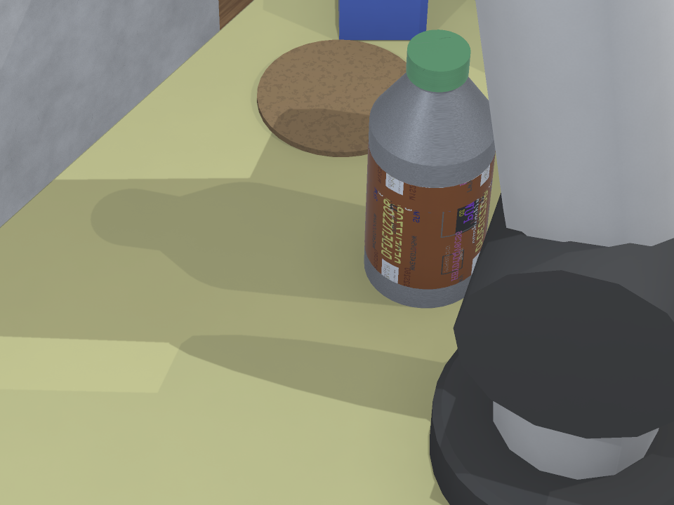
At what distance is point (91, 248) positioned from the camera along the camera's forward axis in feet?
3.176

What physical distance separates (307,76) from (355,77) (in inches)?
1.10

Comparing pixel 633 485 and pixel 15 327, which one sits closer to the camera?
pixel 633 485

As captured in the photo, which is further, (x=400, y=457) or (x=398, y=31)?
(x=398, y=31)

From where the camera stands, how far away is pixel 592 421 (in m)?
0.768

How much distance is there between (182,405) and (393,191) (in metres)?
0.149

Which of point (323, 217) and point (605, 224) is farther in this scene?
point (323, 217)

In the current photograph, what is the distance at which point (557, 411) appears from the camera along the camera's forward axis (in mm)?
770

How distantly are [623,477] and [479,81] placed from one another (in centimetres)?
31.4

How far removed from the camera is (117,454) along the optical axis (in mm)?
876

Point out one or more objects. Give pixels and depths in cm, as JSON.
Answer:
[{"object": "bottle", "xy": [428, 176], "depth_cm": 87.2}]

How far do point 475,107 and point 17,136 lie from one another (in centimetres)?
73.9

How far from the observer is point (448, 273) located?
3.038 feet

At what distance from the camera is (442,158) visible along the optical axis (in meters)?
0.866

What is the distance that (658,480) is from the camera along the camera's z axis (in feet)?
2.716

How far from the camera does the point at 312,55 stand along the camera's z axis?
107.0 cm

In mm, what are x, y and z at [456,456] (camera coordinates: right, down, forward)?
(55, 94, 836)

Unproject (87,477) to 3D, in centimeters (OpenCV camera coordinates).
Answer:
(-11.9, 10.8, 86.7)
